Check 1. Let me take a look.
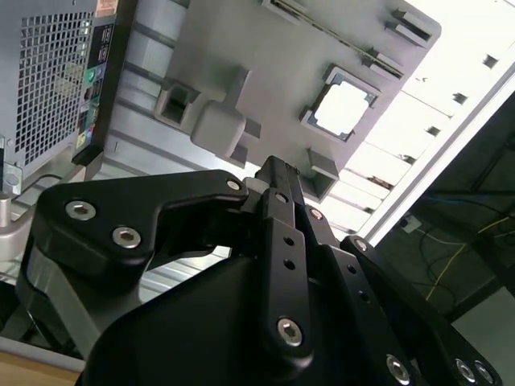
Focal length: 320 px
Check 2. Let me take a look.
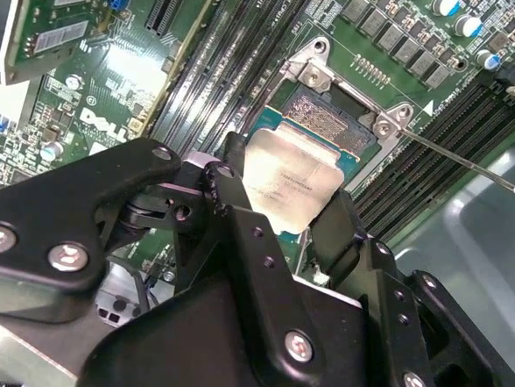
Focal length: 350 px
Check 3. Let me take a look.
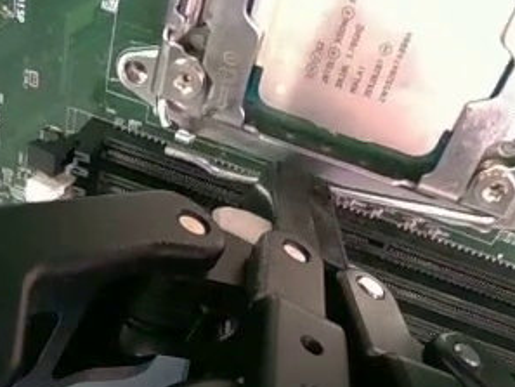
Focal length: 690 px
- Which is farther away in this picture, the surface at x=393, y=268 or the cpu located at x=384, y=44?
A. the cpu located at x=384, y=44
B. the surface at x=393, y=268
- B. the surface at x=393, y=268
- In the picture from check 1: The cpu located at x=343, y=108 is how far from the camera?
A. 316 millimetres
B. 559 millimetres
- A. 316 millimetres
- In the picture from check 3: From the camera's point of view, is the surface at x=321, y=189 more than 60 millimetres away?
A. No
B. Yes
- B. Yes
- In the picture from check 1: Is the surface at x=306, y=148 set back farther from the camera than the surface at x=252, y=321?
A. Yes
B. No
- A. Yes
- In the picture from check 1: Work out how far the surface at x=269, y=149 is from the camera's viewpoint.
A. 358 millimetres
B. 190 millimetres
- A. 358 millimetres
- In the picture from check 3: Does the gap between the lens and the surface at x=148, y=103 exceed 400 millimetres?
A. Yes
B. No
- B. No
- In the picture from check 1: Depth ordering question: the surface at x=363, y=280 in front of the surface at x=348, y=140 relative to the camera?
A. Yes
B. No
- A. Yes
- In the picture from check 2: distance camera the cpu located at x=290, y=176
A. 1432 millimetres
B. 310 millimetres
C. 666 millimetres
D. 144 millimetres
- D. 144 millimetres
